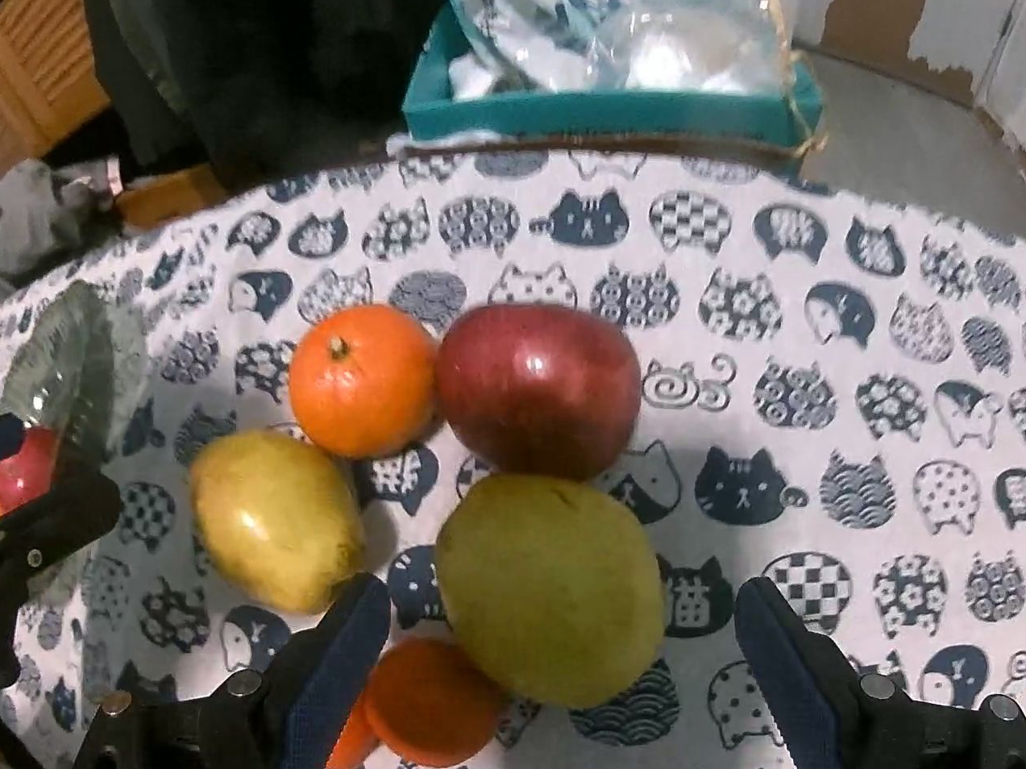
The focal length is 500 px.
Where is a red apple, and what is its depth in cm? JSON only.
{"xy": [538, 388], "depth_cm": 14.8}
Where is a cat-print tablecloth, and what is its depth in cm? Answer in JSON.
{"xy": [948, 318], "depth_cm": 20.4}
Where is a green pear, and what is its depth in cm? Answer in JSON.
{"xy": [549, 588], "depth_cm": 13.1}
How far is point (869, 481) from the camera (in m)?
0.191
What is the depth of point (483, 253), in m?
0.232
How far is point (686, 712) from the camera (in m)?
0.164
